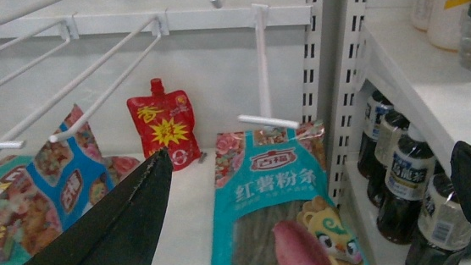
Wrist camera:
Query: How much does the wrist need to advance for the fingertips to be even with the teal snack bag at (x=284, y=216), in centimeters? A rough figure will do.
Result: 22
